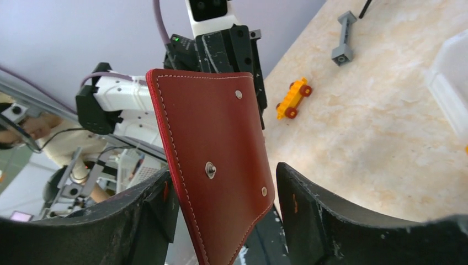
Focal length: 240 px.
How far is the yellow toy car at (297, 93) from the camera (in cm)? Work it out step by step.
Real size ≈ 11.7 cm
Edge pixels: (280, 119), (307, 80)
Size in the image = √((307 - 280)² + (119 - 80)²) = 47 px
Depth = focal length · real size / size in the image = 240 · 11.7 / 47 = 59.7 cm
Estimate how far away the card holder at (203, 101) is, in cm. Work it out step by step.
Real size ≈ 9.8 cm
Edge pixels: (197, 72), (242, 245)
Size in the image = √((242 - 197)² + (245 - 72)²) = 179 px
Depth = focal length · real size / size in the image = 240 · 9.8 / 179 = 13.1 cm
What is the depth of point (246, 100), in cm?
15.6
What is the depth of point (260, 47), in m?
0.803
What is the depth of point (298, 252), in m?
0.099
